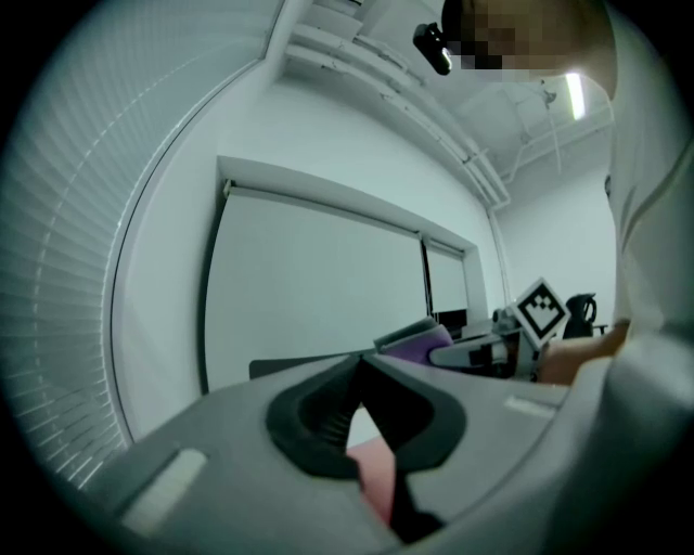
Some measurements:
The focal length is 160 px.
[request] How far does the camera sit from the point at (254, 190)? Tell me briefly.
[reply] The point at (254, 190) has a depth from the camera of 72.6 centimetres.
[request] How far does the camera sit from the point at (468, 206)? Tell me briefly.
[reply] The point at (468, 206) has a depth from the camera of 183.3 centimetres.
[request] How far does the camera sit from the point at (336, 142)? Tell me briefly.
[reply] The point at (336, 142) has a depth from the camera of 88.0 centimetres.
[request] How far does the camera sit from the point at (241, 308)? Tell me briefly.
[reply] The point at (241, 308) has a depth from the camera of 60.6 centimetres.
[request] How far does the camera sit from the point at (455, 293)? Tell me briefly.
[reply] The point at (455, 293) has a depth from the camera of 153.9 centimetres.
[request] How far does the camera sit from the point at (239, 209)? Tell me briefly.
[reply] The point at (239, 209) has a depth from the camera of 67.2 centimetres.
